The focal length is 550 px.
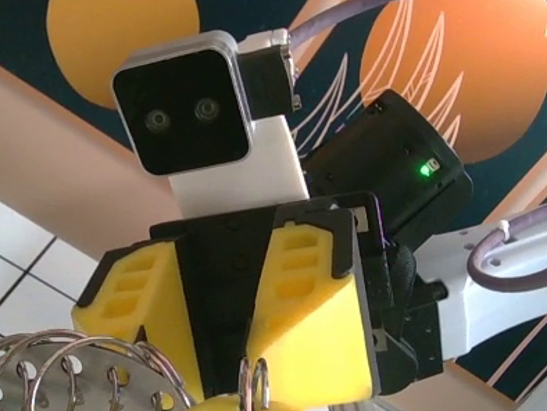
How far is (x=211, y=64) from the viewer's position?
18.2 cm

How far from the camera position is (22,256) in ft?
1.806

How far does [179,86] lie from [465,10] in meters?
0.554

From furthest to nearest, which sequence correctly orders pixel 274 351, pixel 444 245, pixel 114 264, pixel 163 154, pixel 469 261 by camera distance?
pixel 444 245 > pixel 469 261 > pixel 163 154 > pixel 114 264 > pixel 274 351

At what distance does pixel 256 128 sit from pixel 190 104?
0.025 m

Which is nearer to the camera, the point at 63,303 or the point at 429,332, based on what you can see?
the point at 429,332

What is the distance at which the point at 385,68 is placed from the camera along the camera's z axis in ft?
2.177

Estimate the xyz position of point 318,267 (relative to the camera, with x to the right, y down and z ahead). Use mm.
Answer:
(12, 17, 150)

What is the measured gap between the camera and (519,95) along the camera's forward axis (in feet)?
2.239

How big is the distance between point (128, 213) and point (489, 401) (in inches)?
23.57

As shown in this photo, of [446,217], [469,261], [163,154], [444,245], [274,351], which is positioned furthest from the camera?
[444,245]

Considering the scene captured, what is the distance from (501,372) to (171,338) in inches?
30.61

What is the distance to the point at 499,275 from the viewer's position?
1.036 ft

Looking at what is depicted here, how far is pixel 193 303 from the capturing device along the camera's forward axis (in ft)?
0.626

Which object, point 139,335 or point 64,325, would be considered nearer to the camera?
point 139,335

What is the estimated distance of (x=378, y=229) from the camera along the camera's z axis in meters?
0.208

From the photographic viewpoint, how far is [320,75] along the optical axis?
2.177 feet

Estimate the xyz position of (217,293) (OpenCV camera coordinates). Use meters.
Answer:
(-0.021, 0.033, 0.205)

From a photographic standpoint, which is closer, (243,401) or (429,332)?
(243,401)

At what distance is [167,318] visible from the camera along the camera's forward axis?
160 mm

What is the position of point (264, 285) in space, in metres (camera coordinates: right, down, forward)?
(-0.003, 0.022, 0.148)

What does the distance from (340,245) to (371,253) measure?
52 millimetres

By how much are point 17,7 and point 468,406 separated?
0.819m
